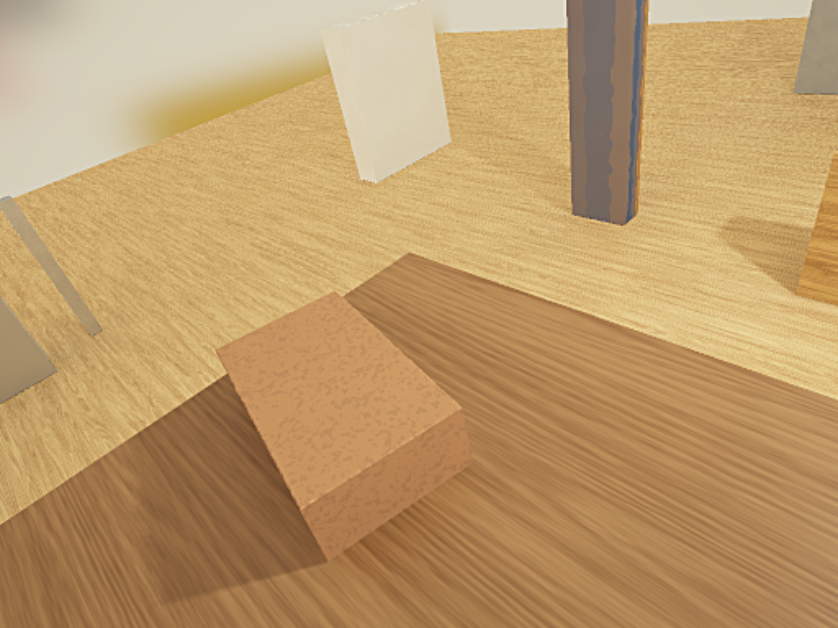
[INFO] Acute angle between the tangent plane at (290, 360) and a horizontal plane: 0 deg
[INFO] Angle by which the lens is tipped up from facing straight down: 55 deg
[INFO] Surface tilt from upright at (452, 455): 0 deg
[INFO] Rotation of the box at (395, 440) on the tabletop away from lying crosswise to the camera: 57 deg
